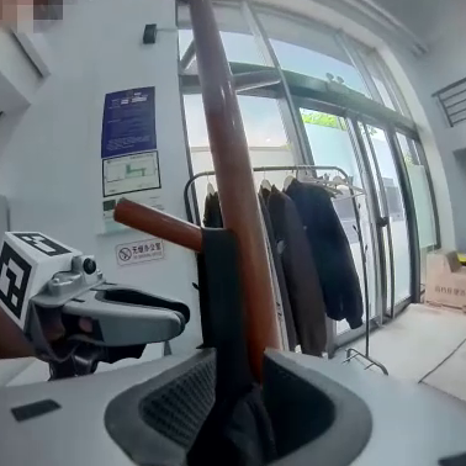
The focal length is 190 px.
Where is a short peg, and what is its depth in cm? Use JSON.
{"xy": [160, 226], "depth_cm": 11.6}
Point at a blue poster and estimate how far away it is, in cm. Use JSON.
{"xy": [128, 121], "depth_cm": 77.2}
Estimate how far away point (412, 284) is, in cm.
191.4
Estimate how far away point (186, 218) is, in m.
0.88
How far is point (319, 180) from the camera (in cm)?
87.5
